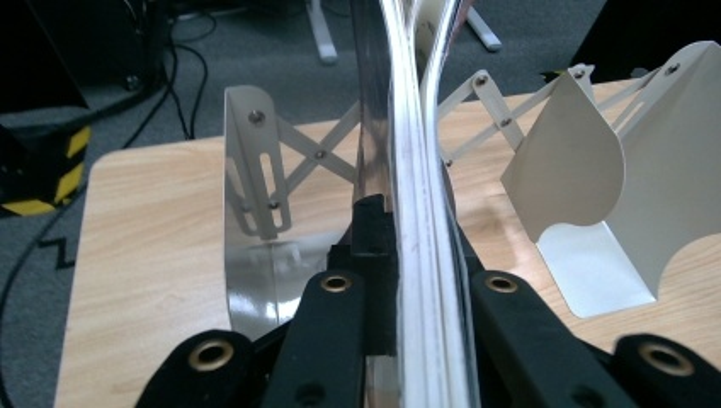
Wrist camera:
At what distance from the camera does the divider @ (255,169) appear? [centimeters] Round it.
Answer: approximately 24 cm
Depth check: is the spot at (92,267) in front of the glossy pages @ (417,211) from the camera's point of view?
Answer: no
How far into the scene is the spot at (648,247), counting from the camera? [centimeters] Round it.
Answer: approximately 33 cm
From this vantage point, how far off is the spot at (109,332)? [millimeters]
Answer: approximately 285 mm
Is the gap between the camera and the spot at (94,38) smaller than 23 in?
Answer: no
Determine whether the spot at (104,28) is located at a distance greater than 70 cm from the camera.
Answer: yes
